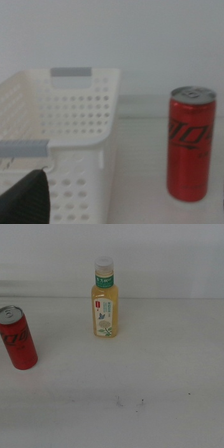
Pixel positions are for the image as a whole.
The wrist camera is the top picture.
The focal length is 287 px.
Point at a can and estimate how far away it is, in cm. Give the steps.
Location: (192, 145)
Edge pixels: (186, 201), (193, 86)
Apparent size = sqrt((193 - 186)^2 + (201 - 86)^2) = 115 px
Physical size: about 15.0 cm
Depth = focal length * physical size / apparent size = 287 * 15.0 / 115 = 37.4 cm
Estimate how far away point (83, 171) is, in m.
0.28
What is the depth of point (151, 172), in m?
0.46
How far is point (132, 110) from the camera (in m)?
0.65
